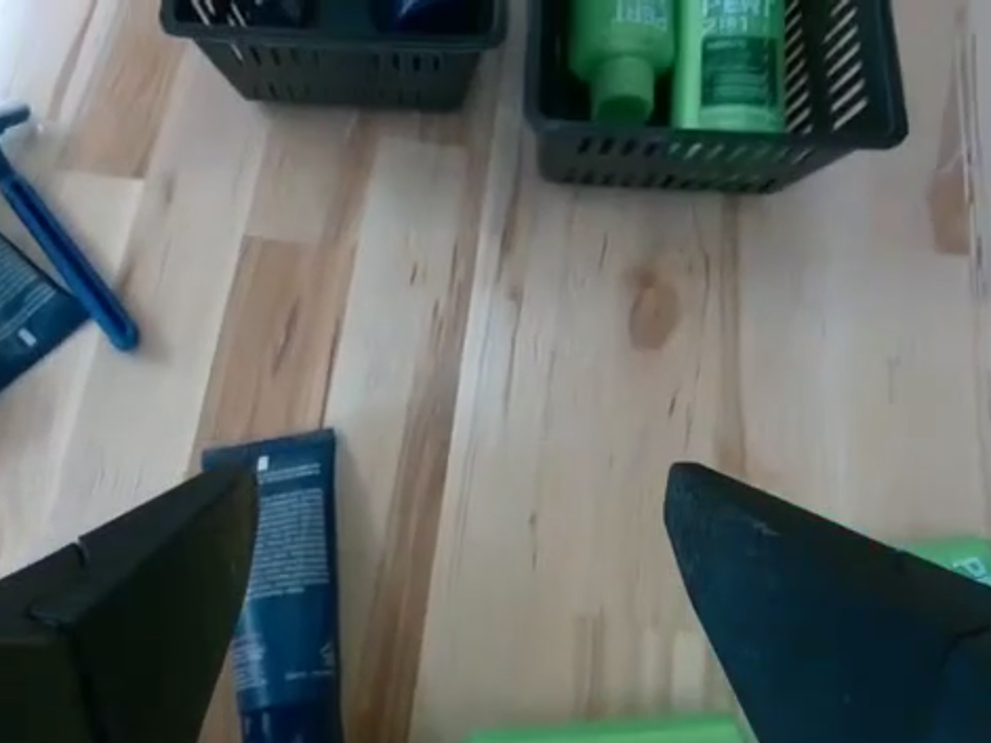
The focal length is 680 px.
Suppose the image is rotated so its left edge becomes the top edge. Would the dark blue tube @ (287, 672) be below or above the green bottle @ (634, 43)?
Above.
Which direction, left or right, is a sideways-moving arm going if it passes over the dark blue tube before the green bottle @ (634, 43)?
Right.
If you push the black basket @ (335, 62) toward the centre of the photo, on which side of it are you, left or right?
Left.
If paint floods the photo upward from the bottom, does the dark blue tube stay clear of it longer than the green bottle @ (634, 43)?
No.
